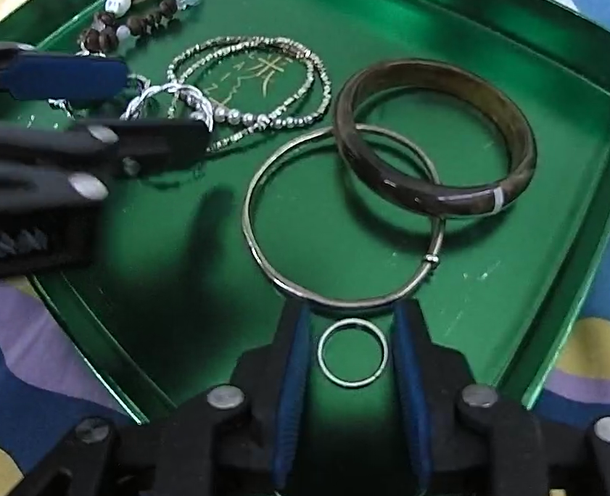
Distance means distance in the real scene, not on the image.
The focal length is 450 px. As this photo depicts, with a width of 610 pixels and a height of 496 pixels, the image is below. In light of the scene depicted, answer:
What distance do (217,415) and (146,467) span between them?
1.8cm

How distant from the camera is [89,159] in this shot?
0.098 m

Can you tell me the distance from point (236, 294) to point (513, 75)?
14.9 centimetres

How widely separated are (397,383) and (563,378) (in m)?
0.049

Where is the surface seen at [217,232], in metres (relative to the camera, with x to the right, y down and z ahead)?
(-0.030, -0.005, 0.151)

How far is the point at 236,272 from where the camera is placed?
0.144 meters

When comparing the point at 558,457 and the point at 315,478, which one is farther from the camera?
the point at 315,478

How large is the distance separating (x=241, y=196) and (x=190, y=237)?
0.076 feet

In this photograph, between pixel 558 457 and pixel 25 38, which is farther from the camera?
pixel 25 38

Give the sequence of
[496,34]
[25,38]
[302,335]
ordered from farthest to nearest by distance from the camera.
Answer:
[25,38]
[496,34]
[302,335]

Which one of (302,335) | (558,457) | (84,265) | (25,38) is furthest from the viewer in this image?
(25,38)

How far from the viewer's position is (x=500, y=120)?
15.6cm

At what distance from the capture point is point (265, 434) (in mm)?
78

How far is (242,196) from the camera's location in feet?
0.514

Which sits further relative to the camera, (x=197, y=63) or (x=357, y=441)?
(x=197, y=63)

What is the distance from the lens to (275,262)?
14.4 cm

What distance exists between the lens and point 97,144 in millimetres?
99

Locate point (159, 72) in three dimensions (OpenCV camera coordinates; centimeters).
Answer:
(-7.1, -8.1, 19.3)

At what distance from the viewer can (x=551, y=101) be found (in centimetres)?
16.3

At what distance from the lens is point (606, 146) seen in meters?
0.150

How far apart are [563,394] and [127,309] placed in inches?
5.43

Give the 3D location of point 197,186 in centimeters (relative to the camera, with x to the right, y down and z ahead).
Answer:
(-4.0, -2.2, 16.0)
